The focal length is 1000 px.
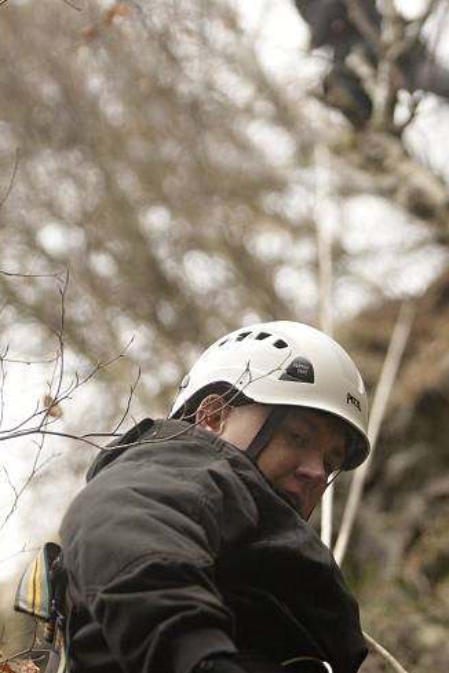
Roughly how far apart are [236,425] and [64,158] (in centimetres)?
1114

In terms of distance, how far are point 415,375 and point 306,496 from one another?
6.51 meters

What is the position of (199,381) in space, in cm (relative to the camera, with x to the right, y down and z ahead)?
(-9, 17, 365)

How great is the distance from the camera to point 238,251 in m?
13.0

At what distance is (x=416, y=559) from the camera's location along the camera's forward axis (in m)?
7.87

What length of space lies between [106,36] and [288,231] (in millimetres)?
3541

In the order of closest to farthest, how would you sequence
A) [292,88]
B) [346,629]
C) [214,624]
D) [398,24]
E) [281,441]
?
[214,624]
[346,629]
[281,441]
[398,24]
[292,88]

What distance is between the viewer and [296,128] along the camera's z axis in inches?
502

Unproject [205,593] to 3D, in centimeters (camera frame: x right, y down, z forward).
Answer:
(-4, 58, 223)

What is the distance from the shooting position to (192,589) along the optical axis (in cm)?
223

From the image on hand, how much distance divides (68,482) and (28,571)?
1001cm

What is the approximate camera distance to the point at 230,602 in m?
2.71

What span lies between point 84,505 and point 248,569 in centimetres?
50

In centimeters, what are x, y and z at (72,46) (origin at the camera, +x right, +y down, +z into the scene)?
(-204, -389, 1357)

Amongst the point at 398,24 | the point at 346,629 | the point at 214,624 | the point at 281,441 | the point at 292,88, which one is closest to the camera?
the point at 214,624

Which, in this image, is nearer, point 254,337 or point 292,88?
point 254,337

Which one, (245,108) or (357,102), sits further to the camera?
(245,108)

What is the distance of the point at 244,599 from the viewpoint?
2717 millimetres

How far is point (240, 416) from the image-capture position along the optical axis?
11.3 ft

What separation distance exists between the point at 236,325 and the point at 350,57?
17.4ft

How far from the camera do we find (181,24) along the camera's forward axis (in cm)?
1130

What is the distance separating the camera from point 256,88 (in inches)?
500

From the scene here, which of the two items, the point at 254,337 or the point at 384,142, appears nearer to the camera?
the point at 254,337
